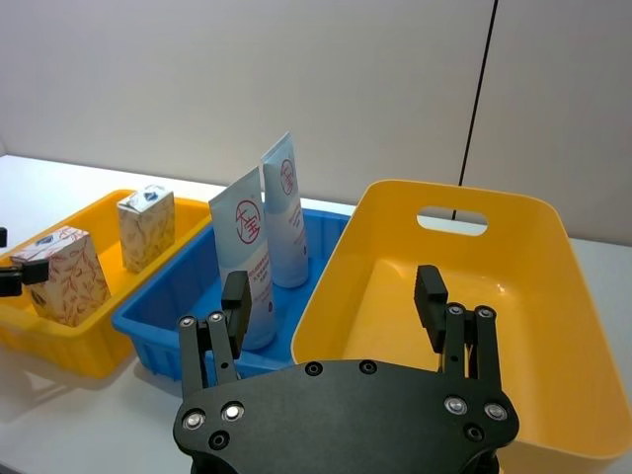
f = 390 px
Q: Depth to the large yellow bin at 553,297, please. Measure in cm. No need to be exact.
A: 35 cm
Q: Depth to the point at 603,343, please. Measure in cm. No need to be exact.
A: 25 cm
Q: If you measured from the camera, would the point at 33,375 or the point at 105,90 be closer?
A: the point at 33,375
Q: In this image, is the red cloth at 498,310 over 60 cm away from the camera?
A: red cloth not found
